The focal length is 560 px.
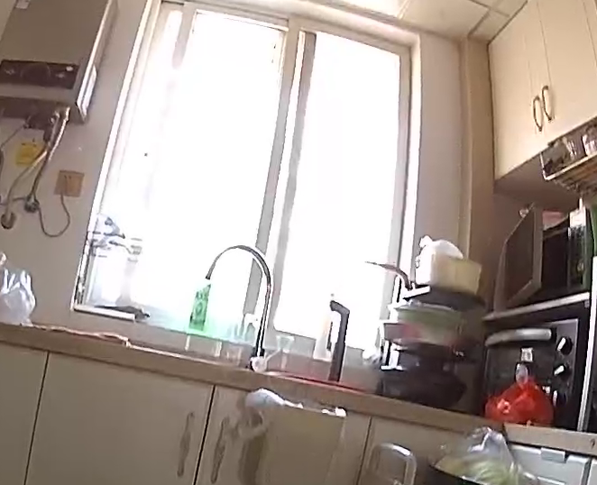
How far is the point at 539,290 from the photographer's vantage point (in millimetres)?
1589

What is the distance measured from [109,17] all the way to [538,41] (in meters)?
1.536

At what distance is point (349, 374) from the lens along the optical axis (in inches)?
71.22

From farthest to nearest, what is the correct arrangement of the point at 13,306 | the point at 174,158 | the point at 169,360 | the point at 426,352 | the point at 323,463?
the point at 174,158, the point at 426,352, the point at 13,306, the point at 169,360, the point at 323,463

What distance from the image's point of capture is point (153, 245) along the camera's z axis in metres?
1.837

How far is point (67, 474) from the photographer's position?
1043 mm

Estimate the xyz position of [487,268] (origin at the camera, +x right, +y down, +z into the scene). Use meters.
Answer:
(0.691, 0.063, 1.952)

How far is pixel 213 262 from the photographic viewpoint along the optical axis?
5.888 feet

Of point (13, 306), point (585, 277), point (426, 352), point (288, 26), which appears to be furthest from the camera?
point (288, 26)

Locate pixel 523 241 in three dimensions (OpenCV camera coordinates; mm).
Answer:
(737, -38, 1717)

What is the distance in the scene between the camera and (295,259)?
196.2 centimetres

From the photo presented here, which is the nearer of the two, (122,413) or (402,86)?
(122,413)

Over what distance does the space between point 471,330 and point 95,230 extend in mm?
1262

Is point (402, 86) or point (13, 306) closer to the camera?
point (13, 306)

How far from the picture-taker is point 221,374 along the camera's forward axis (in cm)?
117.6

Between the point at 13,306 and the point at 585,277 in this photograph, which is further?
the point at 585,277

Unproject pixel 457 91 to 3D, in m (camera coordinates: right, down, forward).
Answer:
(0.685, -0.649, 2.226)

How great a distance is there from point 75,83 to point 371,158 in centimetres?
110.9

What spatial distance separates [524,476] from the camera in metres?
1.090

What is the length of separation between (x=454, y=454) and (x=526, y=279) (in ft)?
2.402

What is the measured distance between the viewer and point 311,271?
1964 millimetres

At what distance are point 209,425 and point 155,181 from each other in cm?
102.3

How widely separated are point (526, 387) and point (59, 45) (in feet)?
5.736
